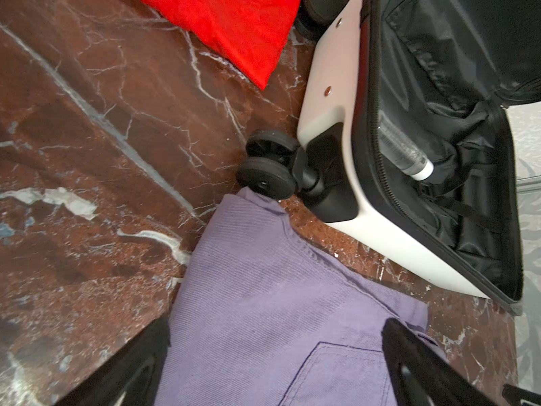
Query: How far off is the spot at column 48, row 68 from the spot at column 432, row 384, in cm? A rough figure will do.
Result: The Euclidean distance from the spot at column 432, row 384 to the spot at column 48, row 68 measures 28 cm.
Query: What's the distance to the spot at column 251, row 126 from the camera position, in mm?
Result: The spot at column 251, row 126 appears at a camera distance of 253 mm.
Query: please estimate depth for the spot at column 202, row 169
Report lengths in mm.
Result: The distance from the camera to the spot at column 202, row 169 is 219 mm.
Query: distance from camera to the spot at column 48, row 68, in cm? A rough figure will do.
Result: The spot at column 48, row 68 appears at a camera distance of 17 cm.
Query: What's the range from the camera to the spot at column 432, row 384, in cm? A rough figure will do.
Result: In camera coordinates, the spot at column 432, row 384 has a depth of 6 cm.
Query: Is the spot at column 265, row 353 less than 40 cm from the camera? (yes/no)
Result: Yes.
